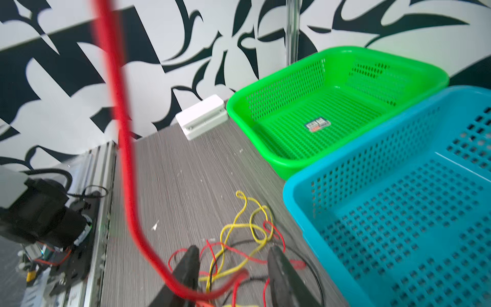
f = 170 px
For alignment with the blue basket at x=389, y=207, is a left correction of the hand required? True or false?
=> False
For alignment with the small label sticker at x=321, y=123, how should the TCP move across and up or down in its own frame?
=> Right: 20.3 centimetres and down: 3.4 centimetres
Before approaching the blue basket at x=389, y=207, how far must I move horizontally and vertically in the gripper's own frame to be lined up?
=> Right: 24.0 centimetres and down: 10.1 centimetres
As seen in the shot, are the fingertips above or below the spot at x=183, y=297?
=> Above
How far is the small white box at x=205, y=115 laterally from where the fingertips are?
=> Left: 9.0 centimetres
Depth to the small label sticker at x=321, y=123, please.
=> 41.8 centimetres
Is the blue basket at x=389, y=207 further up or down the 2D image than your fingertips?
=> Up
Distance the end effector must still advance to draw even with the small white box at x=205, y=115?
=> 40.8 centimetres
